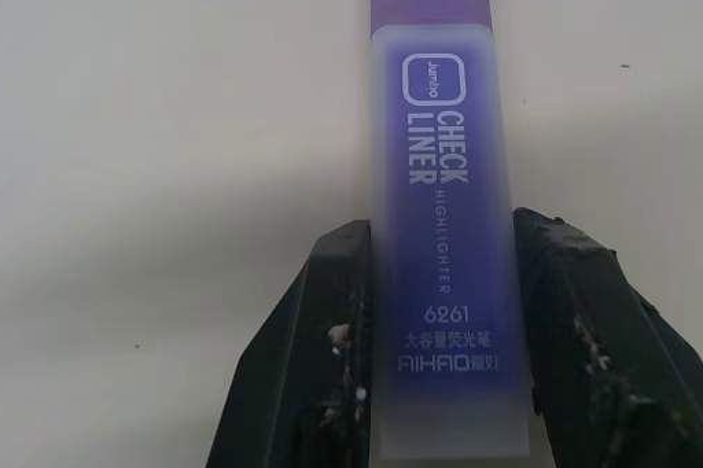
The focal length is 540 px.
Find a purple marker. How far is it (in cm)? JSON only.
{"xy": [451, 380], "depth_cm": 8.0}
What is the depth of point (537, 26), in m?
0.137
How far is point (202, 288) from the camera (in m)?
0.106
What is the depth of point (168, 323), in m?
0.103
